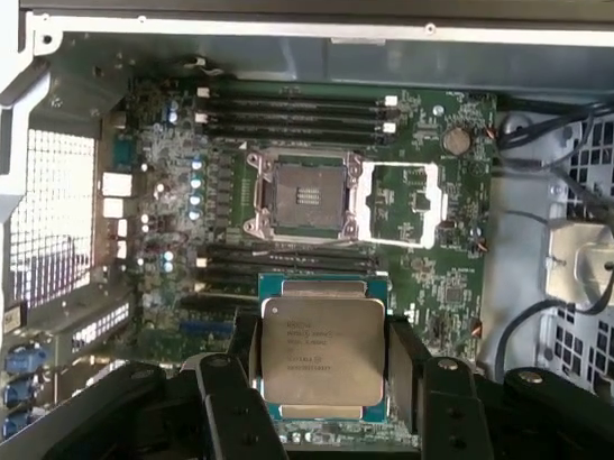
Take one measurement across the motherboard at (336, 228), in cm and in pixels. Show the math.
Actual size ≈ 28.8 cm
Edge pixels: (134, 218), (486, 237)
Size in the image = √((486 - 134)² + (237 - 218)²) = 353 px
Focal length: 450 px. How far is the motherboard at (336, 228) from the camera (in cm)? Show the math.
Depth = focal length · actual size / size in the image = 450 · 28.8 / 353 = 36.7 cm
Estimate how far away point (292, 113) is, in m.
0.36
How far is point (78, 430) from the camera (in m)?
0.08
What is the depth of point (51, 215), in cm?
28.9
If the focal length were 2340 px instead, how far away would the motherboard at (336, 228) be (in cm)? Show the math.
Depth = focal length · actual size / size in the image = 2340 · 28.8 / 353 = 190.9 cm
